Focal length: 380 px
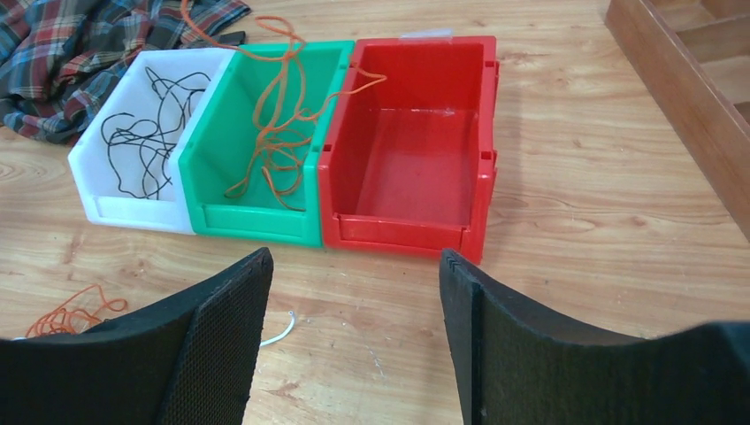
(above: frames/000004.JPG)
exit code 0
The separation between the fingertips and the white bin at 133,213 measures 28.7 cm.
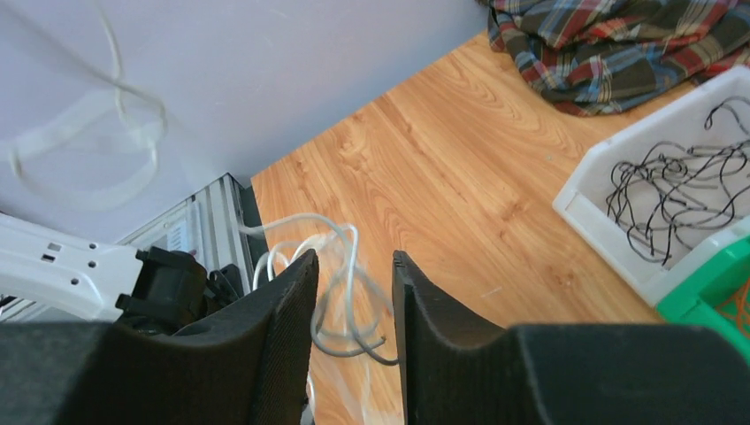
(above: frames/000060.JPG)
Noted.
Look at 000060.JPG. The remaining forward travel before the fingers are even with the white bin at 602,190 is 16.5 cm.
